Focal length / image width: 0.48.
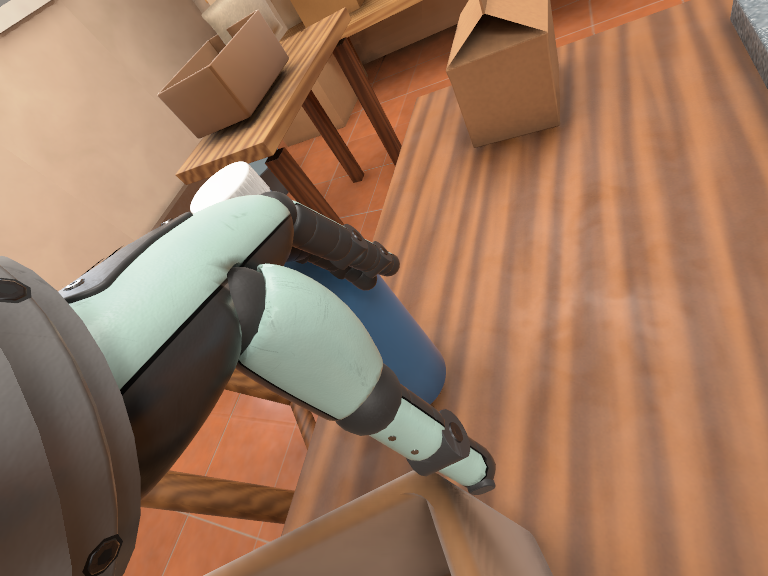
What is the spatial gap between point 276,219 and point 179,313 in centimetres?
4.5

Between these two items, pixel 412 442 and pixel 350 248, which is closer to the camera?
pixel 412 442

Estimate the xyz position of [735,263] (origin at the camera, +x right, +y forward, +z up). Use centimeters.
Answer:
(24.1, 26.3, 1.7)

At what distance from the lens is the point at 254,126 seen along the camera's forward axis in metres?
1.002

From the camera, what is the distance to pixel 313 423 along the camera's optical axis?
0.909 m

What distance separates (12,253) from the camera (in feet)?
5.853

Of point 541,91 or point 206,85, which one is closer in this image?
point 541,91

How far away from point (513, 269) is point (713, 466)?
187mm

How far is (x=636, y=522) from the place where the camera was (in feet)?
0.694

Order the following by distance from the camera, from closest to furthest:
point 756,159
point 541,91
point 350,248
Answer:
point 350,248 < point 756,159 < point 541,91

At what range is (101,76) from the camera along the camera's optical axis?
7.129 feet

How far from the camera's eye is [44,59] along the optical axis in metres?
1.949

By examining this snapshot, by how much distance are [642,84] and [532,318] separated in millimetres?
296

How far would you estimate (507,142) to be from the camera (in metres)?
0.447

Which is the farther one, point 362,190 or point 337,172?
point 337,172

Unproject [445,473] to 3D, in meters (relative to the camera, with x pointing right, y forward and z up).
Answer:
(0.018, 0.111, -0.054)

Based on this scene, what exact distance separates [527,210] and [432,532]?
1.004 ft

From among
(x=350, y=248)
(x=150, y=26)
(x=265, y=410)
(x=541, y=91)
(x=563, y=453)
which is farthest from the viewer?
(x=150, y=26)

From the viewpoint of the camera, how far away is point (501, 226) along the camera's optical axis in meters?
0.378

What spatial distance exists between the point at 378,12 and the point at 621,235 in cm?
201.8

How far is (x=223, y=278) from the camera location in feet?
0.239

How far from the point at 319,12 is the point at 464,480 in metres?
2.495

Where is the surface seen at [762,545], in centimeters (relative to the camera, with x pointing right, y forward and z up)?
(18.4, 18.6, -12.5)
